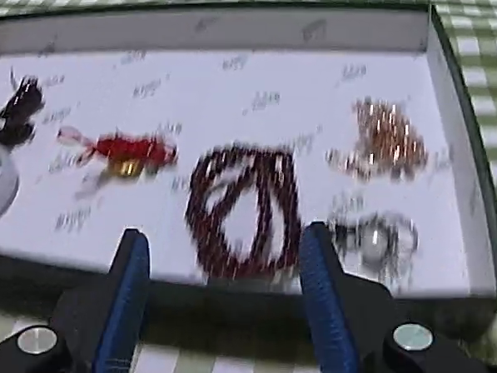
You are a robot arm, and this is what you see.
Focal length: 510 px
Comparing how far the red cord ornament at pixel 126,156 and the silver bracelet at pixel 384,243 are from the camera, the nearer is the silver bracelet.
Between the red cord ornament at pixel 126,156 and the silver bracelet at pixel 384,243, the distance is 0.136 m.
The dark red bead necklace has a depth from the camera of 0.247 m.
